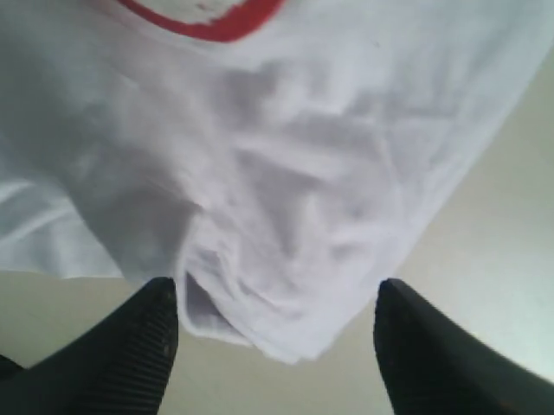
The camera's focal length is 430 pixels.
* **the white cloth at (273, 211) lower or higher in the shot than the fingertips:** higher
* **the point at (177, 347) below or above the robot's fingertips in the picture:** below
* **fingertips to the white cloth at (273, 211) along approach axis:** 8 cm
